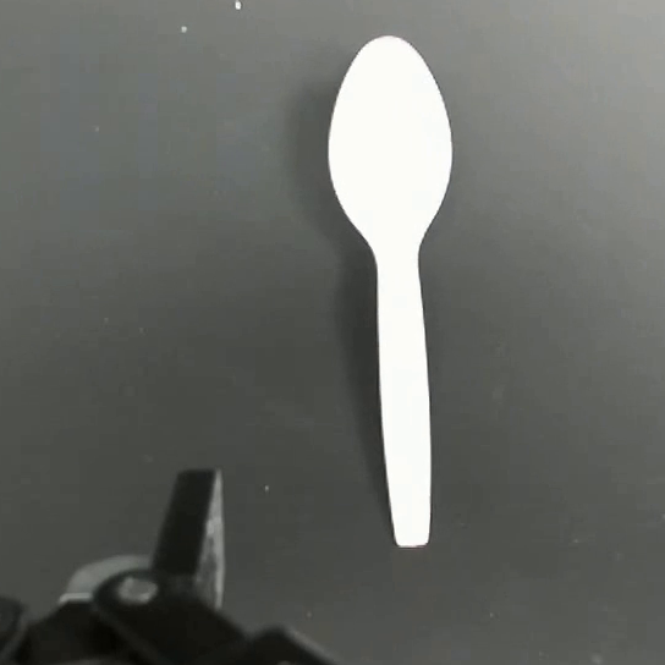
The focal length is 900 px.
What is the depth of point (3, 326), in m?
0.263
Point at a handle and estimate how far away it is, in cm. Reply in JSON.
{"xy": [400, 308], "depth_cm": 25.5}
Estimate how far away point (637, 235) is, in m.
0.252
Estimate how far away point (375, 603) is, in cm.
29.1
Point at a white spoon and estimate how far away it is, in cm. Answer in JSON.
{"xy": [389, 141], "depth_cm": 23.8}
